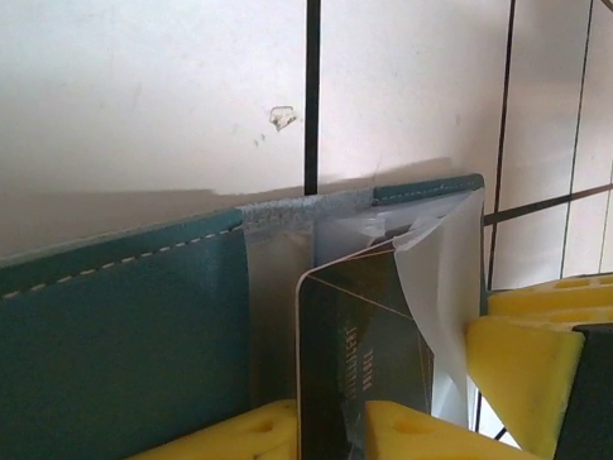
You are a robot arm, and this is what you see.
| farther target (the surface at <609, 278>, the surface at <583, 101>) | surface at <583, 101> |
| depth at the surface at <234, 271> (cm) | 9 |
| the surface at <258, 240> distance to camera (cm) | 9 |
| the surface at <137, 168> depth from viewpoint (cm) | 7 |
